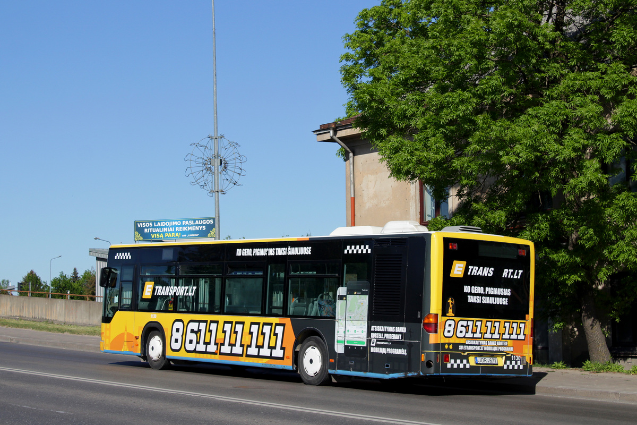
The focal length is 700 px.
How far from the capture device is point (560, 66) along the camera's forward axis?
15516 millimetres

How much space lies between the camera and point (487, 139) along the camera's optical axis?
14539mm

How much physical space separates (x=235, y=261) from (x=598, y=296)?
8746 millimetres

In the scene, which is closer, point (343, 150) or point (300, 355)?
point (300, 355)

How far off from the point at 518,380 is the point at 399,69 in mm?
7870

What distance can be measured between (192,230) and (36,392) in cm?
1875

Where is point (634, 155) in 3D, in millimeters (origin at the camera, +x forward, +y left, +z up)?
(14859, -6687, 1209)

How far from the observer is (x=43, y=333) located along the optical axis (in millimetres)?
31125

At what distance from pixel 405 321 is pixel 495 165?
446 cm

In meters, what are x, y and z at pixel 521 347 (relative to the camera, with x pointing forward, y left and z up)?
(12.72, -3.68, -2.44)

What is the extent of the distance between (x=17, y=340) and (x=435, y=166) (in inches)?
773

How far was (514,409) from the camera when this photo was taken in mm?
10609

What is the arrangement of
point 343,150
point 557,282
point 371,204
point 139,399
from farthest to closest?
1. point 371,204
2. point 343,150
3. point 557,282
4. point 139,399

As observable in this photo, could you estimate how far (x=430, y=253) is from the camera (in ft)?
39.0

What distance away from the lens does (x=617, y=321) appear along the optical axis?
16.7m

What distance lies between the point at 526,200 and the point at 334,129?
1195 cm

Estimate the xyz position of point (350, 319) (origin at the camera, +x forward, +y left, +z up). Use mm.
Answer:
(12883, -590, -1955)

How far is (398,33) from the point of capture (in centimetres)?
1852

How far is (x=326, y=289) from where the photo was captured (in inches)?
530

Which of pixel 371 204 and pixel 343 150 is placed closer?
pixel 343 150

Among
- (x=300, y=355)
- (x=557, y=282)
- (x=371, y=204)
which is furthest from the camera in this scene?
(x=371, y=204)

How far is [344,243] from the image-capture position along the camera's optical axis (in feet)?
43.8

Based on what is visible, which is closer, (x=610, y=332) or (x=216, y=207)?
(x=610, y=332)
